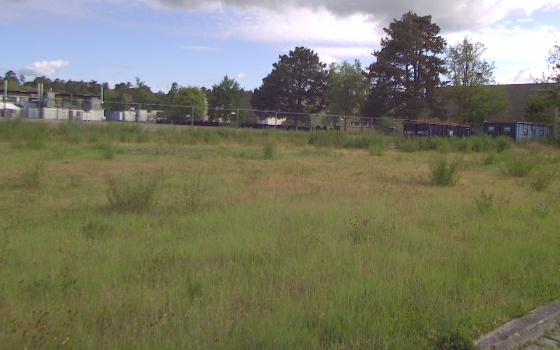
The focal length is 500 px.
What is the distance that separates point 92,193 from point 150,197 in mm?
1515

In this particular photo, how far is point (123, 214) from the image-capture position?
7.16 meters

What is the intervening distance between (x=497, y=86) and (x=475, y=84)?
3.10 meters

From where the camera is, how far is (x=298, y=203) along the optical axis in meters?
9.21

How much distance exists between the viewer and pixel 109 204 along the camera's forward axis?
7.57 m

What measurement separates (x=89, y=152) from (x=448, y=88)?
6235 centimetres

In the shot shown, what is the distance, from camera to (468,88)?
233 ft

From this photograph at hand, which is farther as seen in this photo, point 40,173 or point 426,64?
point 426,64

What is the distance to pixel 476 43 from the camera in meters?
70.3

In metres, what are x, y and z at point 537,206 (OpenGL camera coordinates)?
(4.38, -0.52, -8.40)

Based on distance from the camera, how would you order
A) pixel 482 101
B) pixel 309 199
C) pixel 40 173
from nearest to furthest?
pixel 309 199 < pixel 40 173 < pixel 482 101

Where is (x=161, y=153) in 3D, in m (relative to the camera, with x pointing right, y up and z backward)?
(-4.28, 0.76, -18.18)

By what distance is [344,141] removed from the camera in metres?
25.2

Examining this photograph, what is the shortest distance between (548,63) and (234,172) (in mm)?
34703

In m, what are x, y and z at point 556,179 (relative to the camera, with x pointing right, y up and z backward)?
(7.61, -0.11, -13.49)

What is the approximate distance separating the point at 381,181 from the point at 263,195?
144 inches

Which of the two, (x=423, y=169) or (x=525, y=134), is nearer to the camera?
(x=423, y=169)

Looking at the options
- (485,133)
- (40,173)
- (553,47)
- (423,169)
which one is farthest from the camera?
(553,47)

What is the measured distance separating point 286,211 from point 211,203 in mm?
1590

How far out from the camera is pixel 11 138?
20.1 m

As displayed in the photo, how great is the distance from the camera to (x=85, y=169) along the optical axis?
12.3m

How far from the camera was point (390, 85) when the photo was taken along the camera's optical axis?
7316 centimetres
